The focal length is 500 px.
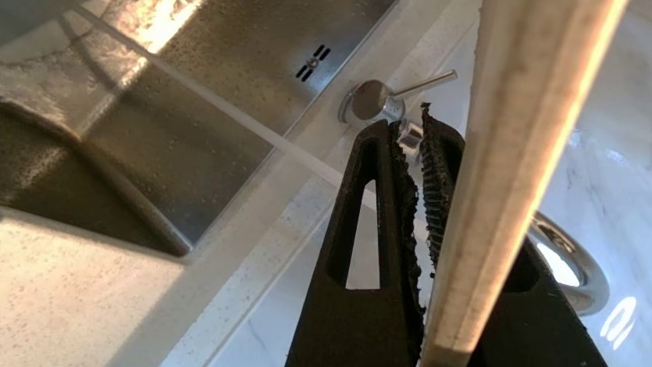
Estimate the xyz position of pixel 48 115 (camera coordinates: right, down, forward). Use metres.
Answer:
(-0.289, -0.072, 0.548)

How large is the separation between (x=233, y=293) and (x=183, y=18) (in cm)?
33.4

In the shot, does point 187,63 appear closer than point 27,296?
No

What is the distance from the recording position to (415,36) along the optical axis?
65.9cm

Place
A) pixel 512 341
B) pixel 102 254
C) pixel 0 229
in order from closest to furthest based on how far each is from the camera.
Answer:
pixel 512 341 → pixel 0 229 → pixel 102 254

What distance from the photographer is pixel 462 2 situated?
0.695 meters

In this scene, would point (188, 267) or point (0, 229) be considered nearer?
point (0, 229)

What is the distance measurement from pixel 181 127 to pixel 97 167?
0.101 meters

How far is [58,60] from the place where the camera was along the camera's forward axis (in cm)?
52.6

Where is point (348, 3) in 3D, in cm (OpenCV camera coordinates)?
(2.8, -21.6, 59.8)

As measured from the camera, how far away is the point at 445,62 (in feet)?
2.221

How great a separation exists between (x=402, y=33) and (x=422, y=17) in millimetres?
48

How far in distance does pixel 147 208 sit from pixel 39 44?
0.627 ft

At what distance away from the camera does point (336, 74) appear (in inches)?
22.71

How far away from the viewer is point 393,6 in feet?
1.939

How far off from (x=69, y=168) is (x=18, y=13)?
154 mm

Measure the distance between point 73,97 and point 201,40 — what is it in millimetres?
152

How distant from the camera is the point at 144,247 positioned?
46.9 cm

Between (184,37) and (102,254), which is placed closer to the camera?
(102,254)

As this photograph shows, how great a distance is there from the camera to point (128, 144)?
0.586 meters

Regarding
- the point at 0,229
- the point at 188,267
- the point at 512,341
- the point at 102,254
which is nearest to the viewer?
the point at 512,341

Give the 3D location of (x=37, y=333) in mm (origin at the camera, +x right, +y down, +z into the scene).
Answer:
(-217, 113, 406)

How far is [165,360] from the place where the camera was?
1.997 ft
